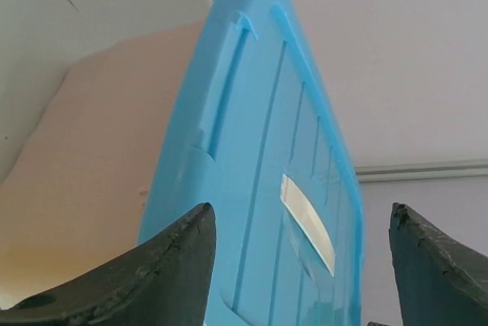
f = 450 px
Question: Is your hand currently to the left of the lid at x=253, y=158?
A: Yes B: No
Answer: B: No

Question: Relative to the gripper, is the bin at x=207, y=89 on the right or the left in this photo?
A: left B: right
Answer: A: left

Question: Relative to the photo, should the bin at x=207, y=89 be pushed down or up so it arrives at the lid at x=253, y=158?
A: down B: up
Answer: A: down

